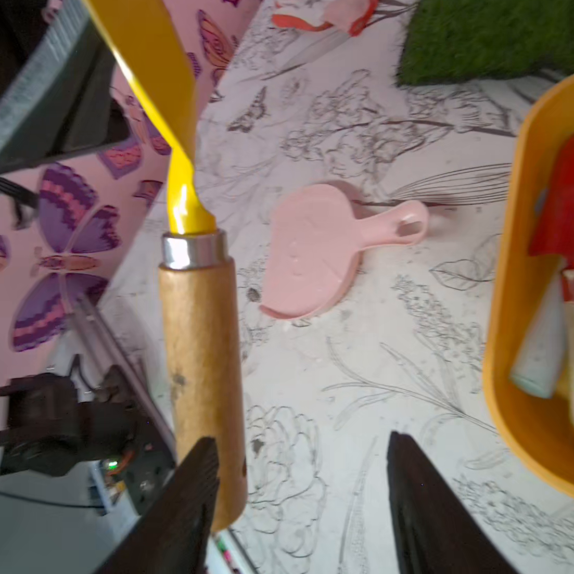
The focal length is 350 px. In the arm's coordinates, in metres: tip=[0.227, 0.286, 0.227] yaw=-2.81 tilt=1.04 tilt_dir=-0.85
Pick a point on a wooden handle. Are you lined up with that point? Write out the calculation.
Wooden handle: at (201, 361)
Where the gripper would land if lowered vertically: (468, 450)
Offset right in the picture ≈ -0.022 m
Offset up in the picture ≈ 0.022 m
Picture right, in the arm's axes = (cos(yaw), sin(yaw)) = (cos(-2.81), sin(-2.81)) = (-0.946, -0.326)
Picture up, in the arm's axes = (-sin(yaw), cos(yaw)) = (0.326, -0.946)
Move = offset right · picture right + offset up · picture up = -0.022 · (-0.946, -0.326) + 0.022 · (0.326, -0.946) = (0.028, -0.014) m
Goal = tip + move = (0.227, 0.286) + (0.028, -0.014) = (0.255, 0.272) m
Length of the move = √(0.028² + (-0.014)²) = 0.031 m
Lined up (within 0.02 m)? 0.031 ≥ 0.02, so no
